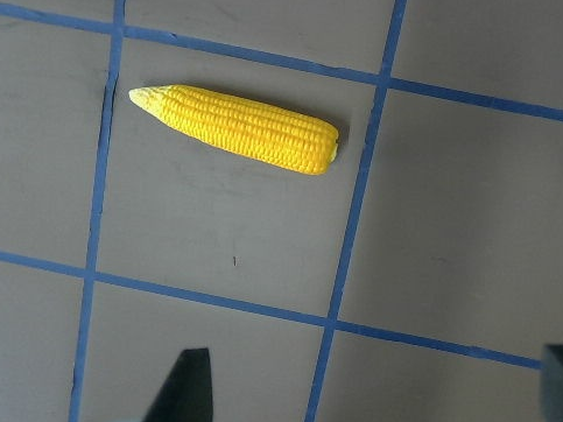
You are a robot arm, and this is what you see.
Q: Which side of the corn is its far side from the gripper, left or right, as the camera sees it?
A: Left
Q: From the camera's view, to sweep the corn away from the gripper, do you sweep to the right?
A: No
